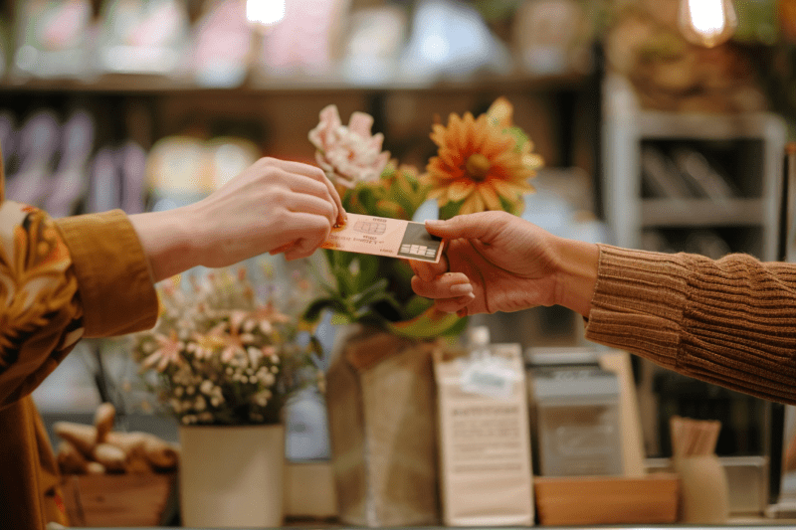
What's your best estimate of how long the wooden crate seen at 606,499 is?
170 mm
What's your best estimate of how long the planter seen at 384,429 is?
246 mm
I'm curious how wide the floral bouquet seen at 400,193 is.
298 mm
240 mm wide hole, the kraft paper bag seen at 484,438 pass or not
Yes
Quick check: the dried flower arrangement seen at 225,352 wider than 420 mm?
No
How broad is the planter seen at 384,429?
130 mm
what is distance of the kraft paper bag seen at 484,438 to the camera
1003 mm
